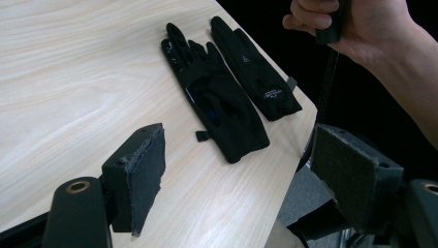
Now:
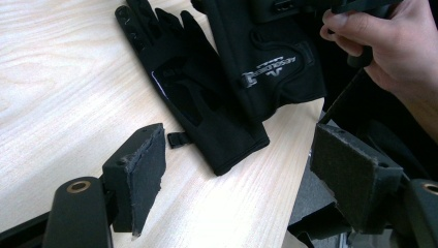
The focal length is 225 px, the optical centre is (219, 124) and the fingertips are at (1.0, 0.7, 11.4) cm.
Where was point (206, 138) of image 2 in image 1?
[223, 135]
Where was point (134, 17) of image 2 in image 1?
[174, 47]
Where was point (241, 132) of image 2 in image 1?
[248, 134]
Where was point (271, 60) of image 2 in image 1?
[270, 91]
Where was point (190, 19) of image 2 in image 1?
[212, 48]
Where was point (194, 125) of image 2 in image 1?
[215, 126]
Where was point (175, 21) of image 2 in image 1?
[201, 49]
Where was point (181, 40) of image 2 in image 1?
[207, 64]
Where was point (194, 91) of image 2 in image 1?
[215, 102]
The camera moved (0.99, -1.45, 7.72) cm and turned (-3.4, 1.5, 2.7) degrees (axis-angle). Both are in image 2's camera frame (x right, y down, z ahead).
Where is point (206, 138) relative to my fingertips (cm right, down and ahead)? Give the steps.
Match in image 1: (223, 135)
Lens distortion: small
With the camera's turn undone = (223, 135) rotated by (3.4, -1.5, -2.7) degrees = (217, 122)
Parallax in y = 122 − 138 = -16 px
Pixels from centre = 122 − 124 = -2 px
Depth = (focal length × move down − pixels from centre × move ahead) ÷ parallax = (225 × (-1.45) − (-2) × 7.72) ÷ (-16) = (-326.25 − (-15.44)) ÷ (-16) = -310.81 ÷ (-16) = 19.4 cm
Right of the camera = (x − centre x) × depth ÷ focal length = (206 − 219) × 19.4 ÷ 225 = -1.1 cm
Down from the camera = (y − centre y) × depth ÷ focal length = (138 − 124) × 19.4 ÷ 225 = 1.2 cm
From the fingertips = (right, down, depth) − fingertips = (-1.1, 1.2, 19.4) − (1.0, 0.7, 11.4) = (-2.1, 0.5, 8.0) cm
Between the fingers? no
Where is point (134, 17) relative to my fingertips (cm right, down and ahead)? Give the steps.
Match in image 1: (174, 47)
Lens distortion: small
With the camera's turn undone = (174, 47) rotated by (3.4, -1.5, -2.7) degrees = (163, 34)
Parallax in x = 163 − 134 = 29 px
Pixels from centre = 163 − 219 = -56 px
Depth = (focal length × move right − pixels from centre × move ahead) ÷ parallax = (225 × 0.99 − (-56) × 7.72) ÷ 29 = (222.75 − (-432.32)) ÷ 29 = 655.07 ÷ 29 = 22.6 cm
Right of the camera ≈ -8.6 cm
Down from the camera ≈ -10.9 cm
From the fingertips = (right, down, depth) − fingertips = (-8.6, -10.9, 22.6) − (1.0, 0.7, 11.4) = (-9.6, -11.6, 11.2) cm
Between the fingers? no
